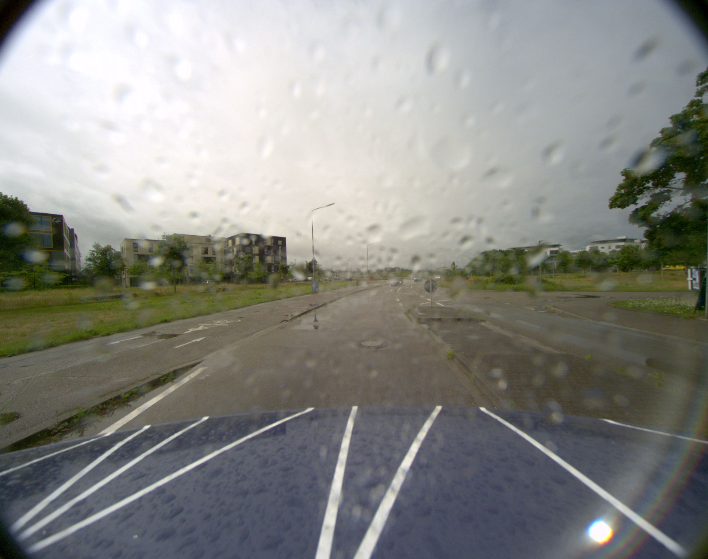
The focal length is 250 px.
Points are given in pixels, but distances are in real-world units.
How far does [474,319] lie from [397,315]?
3007 millimetres

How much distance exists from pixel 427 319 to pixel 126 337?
30.5ft

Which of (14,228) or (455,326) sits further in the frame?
(14,228)

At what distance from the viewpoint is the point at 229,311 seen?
1217cm

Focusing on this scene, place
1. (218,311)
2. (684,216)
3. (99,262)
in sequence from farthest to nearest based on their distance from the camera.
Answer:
1. (99,262)
2. (684,216)
3. (218,311)

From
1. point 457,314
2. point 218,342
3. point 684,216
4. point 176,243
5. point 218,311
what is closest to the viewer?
point 218,342

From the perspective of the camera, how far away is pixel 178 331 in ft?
25.6

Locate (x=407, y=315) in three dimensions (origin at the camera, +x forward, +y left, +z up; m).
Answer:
(10.15, -2.12, -1.38)

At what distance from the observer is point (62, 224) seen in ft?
168

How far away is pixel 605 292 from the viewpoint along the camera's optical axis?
2240cm

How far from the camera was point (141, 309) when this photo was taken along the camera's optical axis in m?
14.2

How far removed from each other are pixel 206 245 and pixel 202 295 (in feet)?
208

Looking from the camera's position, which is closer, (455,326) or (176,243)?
(455,326)

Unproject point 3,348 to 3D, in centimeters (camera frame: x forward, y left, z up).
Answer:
(609, 861, -163)

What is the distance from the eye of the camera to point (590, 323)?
325 inches

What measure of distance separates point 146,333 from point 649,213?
21604mm

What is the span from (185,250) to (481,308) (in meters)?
28.1

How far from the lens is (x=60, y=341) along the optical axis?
6.66m

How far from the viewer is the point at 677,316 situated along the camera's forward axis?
301 inches

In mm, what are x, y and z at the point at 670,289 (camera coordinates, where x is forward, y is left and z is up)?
(22916, -29074, -653)

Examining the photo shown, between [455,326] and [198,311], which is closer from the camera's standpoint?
[455,326]

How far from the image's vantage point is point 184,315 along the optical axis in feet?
36.5

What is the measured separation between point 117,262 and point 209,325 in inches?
1437
